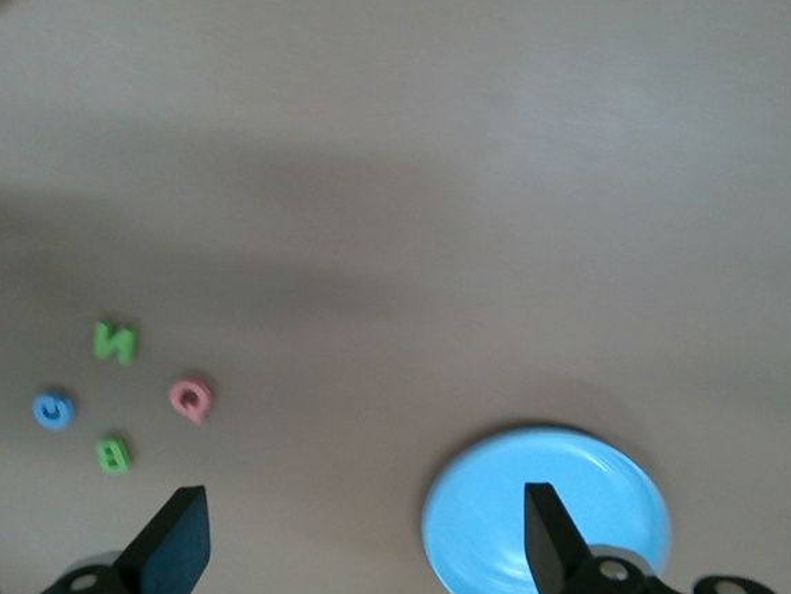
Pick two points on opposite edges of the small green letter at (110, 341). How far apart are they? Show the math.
Physical size: about 3.5 cm
Edge pixels: (94, 337), (136, 348)
Size in the image = sqrt((136 - 94)^2 + (348 - 337)^2) = 43 px
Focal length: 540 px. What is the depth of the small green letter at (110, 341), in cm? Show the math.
Depth = focal length * physical size / size in the image = 540 * 3.5 / 43 = 44.0 cm
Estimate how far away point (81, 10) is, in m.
0.379
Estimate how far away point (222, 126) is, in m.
0.394
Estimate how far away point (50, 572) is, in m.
0.525
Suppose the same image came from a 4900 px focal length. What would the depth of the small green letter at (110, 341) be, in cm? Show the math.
Depth = focal length * physical size / size in the image = 4900 * 3.5 / 43 = 398.8 cm
